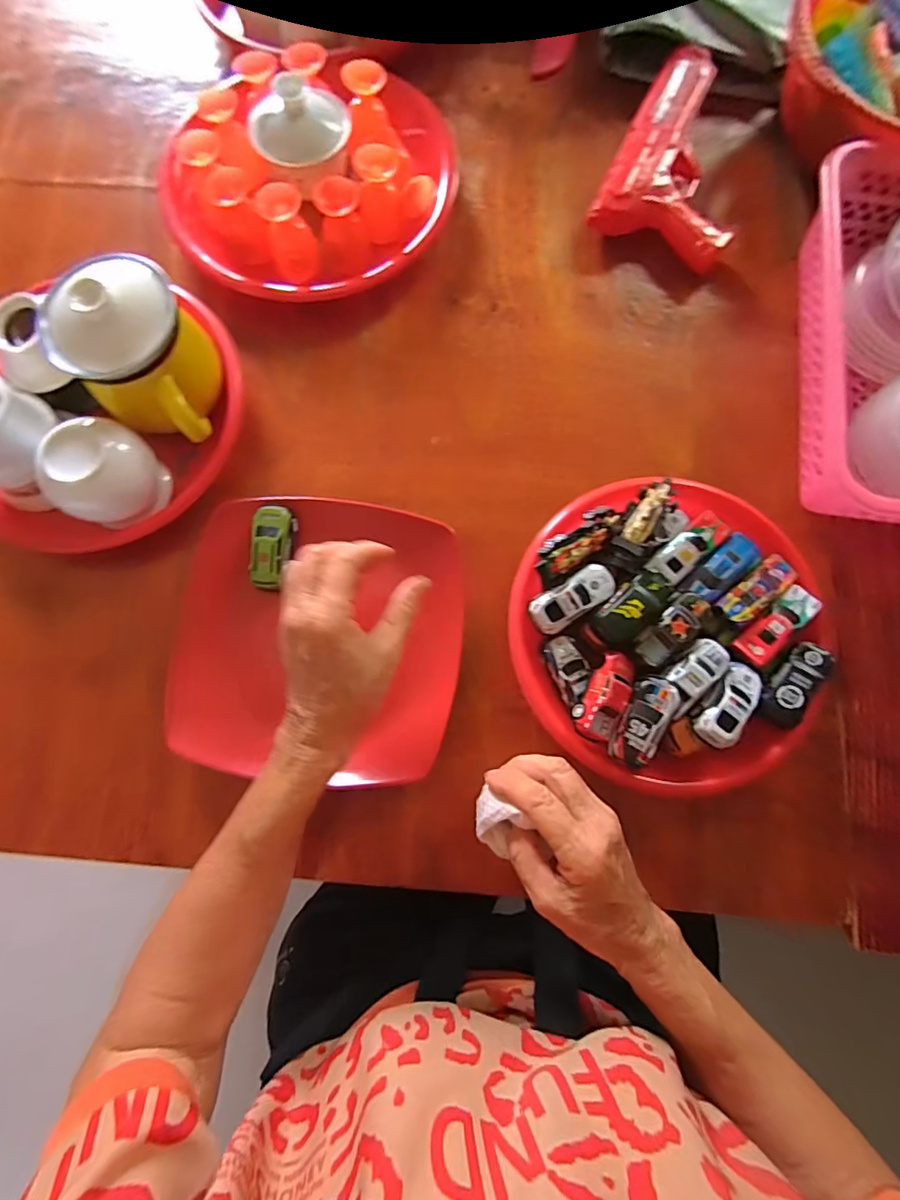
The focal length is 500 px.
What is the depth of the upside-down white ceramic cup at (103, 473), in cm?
37.5
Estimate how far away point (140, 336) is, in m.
0.330
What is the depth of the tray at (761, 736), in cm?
37.1
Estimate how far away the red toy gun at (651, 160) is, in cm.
45.8
